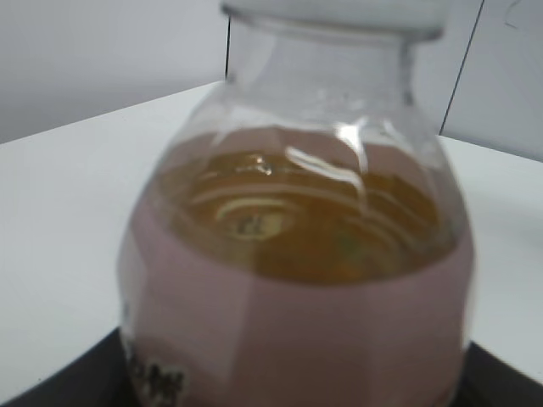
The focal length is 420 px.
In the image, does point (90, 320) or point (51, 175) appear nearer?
point (90, 320)

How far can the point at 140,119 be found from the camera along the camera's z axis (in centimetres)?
51.4

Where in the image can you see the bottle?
(297,281)

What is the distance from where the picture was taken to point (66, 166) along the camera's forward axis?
0.392 meters

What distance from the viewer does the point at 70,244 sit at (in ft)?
0.978

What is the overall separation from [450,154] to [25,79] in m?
0.537

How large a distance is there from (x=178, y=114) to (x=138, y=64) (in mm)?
152

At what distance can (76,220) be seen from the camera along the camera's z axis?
0.324 metres

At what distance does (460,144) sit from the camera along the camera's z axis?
1.857 ft

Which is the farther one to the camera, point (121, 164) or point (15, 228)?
point (121, 164)

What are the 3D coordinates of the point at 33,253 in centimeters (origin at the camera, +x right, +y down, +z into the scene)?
(-16.1, 4.4, 28.5)

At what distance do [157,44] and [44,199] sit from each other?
0.382m

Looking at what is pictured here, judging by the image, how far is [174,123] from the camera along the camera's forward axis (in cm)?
51.9

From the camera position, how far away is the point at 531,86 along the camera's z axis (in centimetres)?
52.5

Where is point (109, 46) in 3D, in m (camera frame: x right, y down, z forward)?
(-0.226, -0.200, 0.587)

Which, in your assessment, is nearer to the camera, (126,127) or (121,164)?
(121,164)

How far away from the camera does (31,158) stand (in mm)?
397

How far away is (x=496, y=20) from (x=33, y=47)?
0.566 meters
